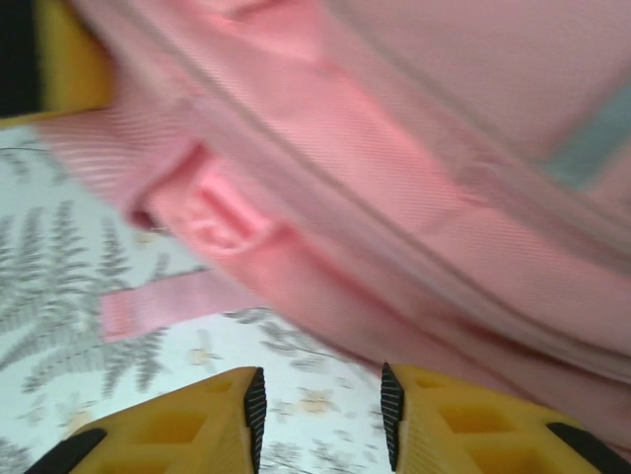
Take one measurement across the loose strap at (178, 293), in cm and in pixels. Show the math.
True size ~ 2.5 cm
Edges: (174, 275), (185, 320)
Size in pixels = sqrt((185 - 174)**2 + (320 - 275)**2) = 46 px
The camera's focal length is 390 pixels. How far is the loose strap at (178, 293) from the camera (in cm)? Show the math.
Depth = focal length * true size / size in pixels = 390 * 2.5 / 46 = 21.2 cm
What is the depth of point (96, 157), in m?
0.14
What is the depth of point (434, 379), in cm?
7.9
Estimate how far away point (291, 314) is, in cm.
13.8
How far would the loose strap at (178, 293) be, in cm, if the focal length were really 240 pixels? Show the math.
Depth = focal length * true size / size in pixels = 240 * 2.5 / 46 = 13.0 cm
